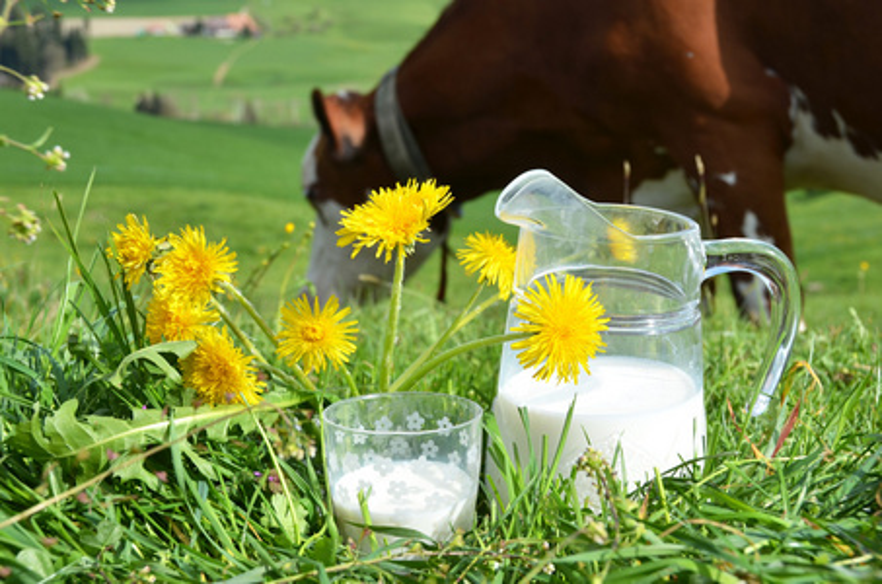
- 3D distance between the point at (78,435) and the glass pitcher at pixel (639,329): 33 cm
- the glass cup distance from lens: 79 cm
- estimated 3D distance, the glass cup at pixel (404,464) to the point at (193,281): 16 cm
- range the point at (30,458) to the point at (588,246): 35 cm
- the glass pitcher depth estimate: 85 cm
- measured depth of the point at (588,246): 86 cm
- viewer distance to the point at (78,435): 77 cm
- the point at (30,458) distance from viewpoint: 79 cm
